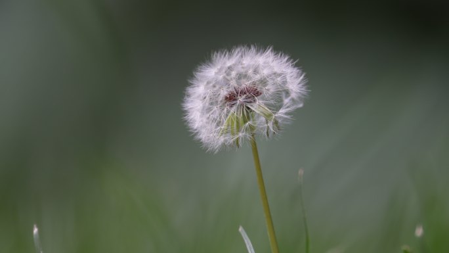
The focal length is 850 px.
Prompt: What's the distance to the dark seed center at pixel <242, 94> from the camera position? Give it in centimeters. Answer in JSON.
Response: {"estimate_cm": 26.5}

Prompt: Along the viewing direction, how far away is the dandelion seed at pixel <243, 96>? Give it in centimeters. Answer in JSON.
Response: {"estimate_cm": 26.3}

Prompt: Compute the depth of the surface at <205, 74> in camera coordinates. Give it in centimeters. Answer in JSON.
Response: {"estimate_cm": 29.6}

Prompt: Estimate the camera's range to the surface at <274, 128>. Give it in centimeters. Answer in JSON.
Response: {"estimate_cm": 25.3}

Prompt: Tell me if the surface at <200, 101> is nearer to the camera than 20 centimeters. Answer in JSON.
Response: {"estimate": false}

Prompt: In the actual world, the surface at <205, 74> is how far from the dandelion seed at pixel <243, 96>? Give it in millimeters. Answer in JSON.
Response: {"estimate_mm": 37}

